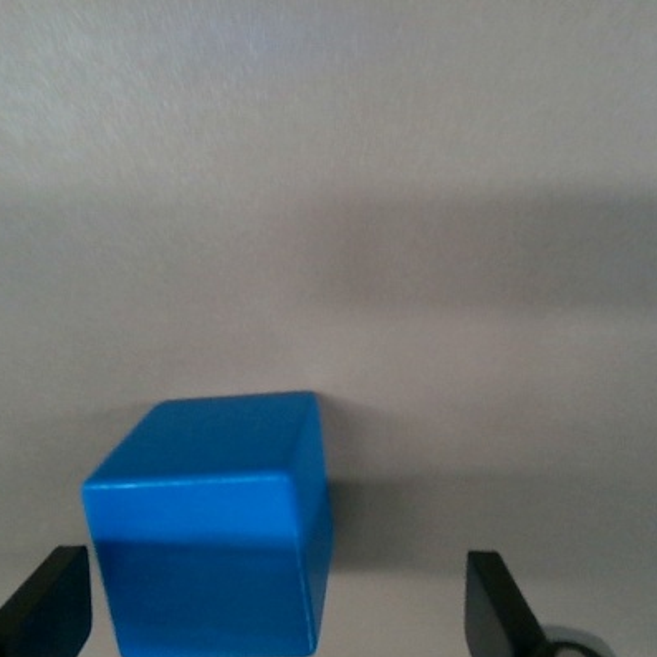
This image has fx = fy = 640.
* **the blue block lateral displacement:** Left by 0.015 m
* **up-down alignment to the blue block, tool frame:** Up by 0.024 m
